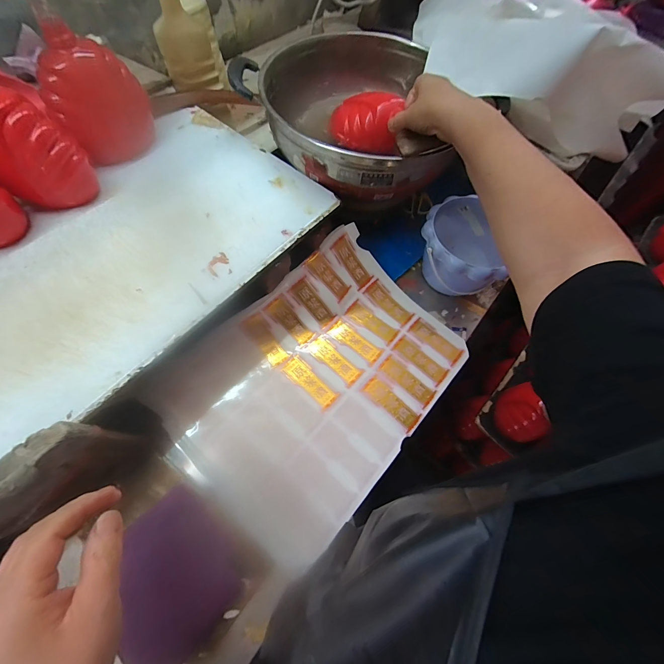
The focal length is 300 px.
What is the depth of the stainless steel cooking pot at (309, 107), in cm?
49.7
